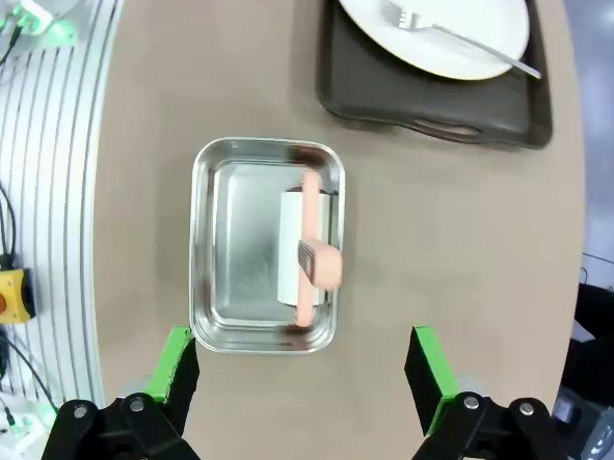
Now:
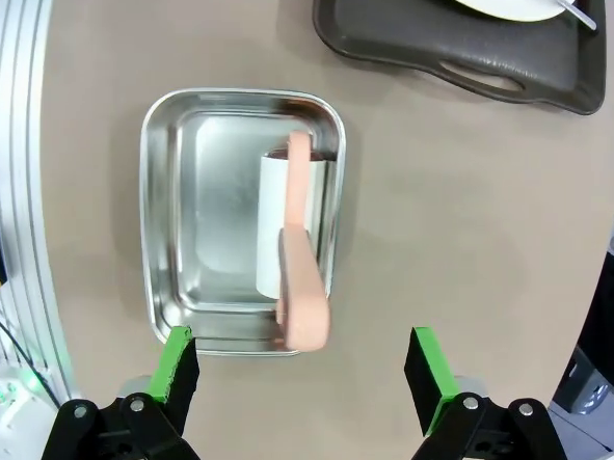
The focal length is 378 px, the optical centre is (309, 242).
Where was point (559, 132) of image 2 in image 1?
[518, 168]
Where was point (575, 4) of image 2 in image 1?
[521, 61]
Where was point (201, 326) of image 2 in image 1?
[227, 337]
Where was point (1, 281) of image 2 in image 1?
[30, 315]
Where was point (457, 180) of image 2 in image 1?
[435, 212]
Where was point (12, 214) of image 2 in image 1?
[47, 255]
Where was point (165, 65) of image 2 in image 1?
[205, 125]
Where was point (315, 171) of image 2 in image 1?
[323, 201]
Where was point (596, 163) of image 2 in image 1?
[556, 191]
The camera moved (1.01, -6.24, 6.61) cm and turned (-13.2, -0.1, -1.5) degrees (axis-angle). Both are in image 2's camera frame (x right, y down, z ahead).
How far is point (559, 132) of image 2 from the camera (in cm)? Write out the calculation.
Same point in image 1: (518, 168)
Lens distortion: too large to triangulate
Estimated depth ~ 29.8 cm
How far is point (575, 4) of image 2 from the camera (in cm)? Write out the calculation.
Same point in image 1: (521, 61)
Lens distortion: too large to triangulate
Estimated depth ~ 24.7 cm
